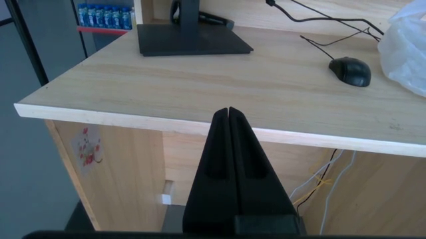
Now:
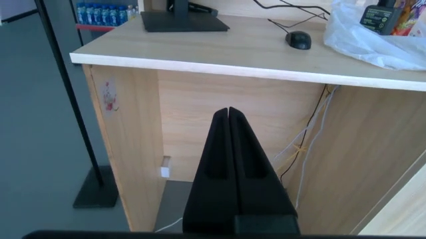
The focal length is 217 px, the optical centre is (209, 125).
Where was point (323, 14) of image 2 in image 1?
[367, 29]
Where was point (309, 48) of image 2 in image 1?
[368, 84]
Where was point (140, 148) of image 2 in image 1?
[136, 188]
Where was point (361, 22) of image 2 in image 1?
out of view
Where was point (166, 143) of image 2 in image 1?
[168, 166]
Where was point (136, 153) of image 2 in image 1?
[129, 198]
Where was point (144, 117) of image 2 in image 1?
[141, 150]
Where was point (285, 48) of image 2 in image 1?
[334, 85]
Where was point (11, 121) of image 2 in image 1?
out of view
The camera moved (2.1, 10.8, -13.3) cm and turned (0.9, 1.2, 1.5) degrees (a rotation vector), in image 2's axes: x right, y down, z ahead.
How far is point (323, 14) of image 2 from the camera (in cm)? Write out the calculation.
In image 1: (367, 29)
Lens distortion: small
Without the rotation = (367, 29) rotated by (-0.9, -1.2, -1.5) degrees = (357, 30)
Disparity in x = 357 − 323 = 34 px
Pixels from centre = 357 − 209 = 148 px
Depth = (focal length × move right − pixels from centre × move ahead) ÷ disparity = (217 × 2.1 − 148 × (-13.3)) ÷ 34 = (455.7 − (-1968.4)) ÷ 34 = 2424.1 ÷ 34 = 71.3 cm
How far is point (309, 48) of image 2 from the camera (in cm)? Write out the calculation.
In image 1: (368, 84)
Lens distortion: small
Without the rotation = (368, 84) rotated by (-0.9, -1.2, -1.5) degrees = (360, 84)
Disparity in x = 360 − 309 = 51 px
Pixels from centre = 360 − 209 = 151 px
Depth = (focal length × move right − pixels from centre × move ahead) ÷ disparity = (217 × 2.1 − 151 × (-13.3)) ÷ 51 = (455.7 − (-2008.3)) ÷ 51 = 2464 ÷ 51 = 48.3 cm
